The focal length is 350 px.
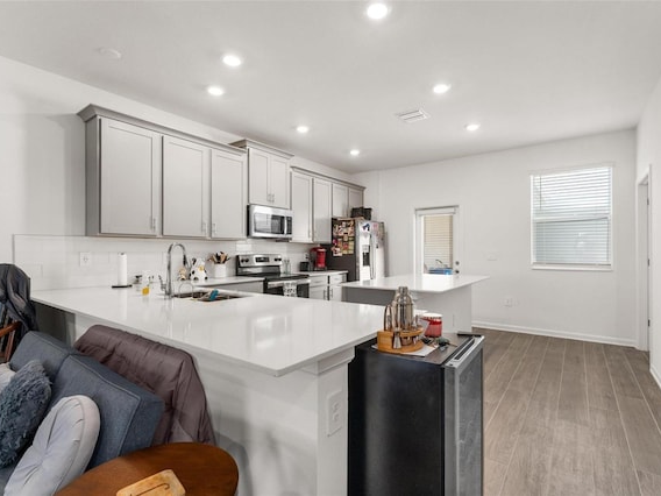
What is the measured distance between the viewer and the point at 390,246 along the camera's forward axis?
635cm

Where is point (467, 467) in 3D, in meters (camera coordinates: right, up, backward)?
(0.53, -0.85, -1.33)

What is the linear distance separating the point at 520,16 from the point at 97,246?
387 cm

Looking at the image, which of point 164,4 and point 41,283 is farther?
point 41,283

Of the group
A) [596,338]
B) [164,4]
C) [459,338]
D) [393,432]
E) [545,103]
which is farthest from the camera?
[596,338]

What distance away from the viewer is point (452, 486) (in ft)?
3.78

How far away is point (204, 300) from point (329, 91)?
2.23 metres

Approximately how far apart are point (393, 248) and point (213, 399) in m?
5.19

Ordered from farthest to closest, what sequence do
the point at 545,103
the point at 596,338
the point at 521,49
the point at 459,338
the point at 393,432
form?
the point at 596,338 → the point at 545,103 → the point at 521,49 → the point at 459,338 → the point at 393,432

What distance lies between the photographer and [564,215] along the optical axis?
187 inches

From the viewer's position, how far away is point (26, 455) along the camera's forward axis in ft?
3.84

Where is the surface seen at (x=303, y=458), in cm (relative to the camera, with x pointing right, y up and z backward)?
(-9, -68, -112)

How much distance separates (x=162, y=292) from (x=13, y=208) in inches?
54.0

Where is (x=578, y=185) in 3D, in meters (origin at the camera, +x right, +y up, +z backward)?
(3.42, 0.86, -4.66)

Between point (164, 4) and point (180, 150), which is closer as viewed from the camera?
point (164, 4)

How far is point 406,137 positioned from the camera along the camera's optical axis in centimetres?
461

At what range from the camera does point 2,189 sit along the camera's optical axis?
2.76 m

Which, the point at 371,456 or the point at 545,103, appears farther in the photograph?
the point at 545,103

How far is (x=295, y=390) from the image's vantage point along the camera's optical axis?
1.16 metres

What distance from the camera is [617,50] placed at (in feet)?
8.41

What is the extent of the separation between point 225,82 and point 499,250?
172 inches

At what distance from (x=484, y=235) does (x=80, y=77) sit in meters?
5.26

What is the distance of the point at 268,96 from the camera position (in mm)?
3392
